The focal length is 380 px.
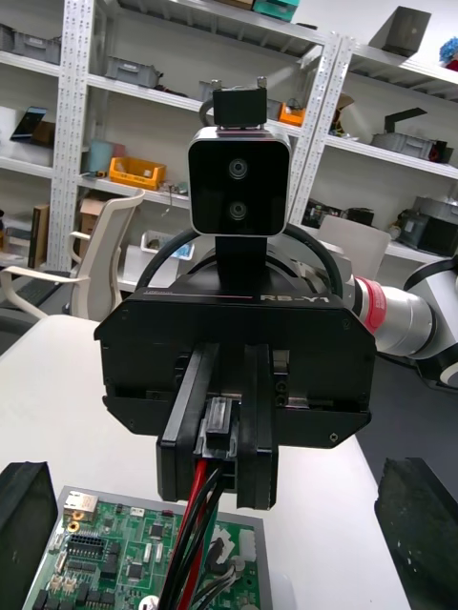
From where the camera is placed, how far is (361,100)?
2.612 meters

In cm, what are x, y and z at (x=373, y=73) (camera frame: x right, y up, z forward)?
(99.4, 155.0, 249.1)

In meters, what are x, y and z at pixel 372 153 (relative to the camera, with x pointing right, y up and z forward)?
(0.932, 0.953, 2.363)

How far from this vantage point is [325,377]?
0.145 m

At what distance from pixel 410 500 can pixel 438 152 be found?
9.623ft

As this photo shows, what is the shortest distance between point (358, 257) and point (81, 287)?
1.687 metres

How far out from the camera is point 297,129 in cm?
233.2

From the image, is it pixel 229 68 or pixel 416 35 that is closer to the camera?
pixel 416 35

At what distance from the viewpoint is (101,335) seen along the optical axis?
155 mm

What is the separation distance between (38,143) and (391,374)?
9.480 ft

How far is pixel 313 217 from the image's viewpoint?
8.326 feet

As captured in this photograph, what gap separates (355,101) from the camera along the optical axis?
2622 mm

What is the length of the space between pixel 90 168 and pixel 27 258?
78.5 cm

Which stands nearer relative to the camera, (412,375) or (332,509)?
(332,509)

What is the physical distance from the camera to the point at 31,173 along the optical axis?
2.433m

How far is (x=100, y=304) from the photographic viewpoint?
1.508 meters

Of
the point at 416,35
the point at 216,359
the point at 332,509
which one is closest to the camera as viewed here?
the point at 216,359

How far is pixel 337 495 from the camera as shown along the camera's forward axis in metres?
0.605

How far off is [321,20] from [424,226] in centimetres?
148.2

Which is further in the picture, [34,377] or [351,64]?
[351,64]

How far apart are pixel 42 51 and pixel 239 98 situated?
2.703 metres

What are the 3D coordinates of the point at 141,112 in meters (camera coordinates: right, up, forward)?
(-0.602, 1.368, 2.662)

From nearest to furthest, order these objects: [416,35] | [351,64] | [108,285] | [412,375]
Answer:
1. [108,285]
2. [416,35]
3. [351,64]
4. [412,375]
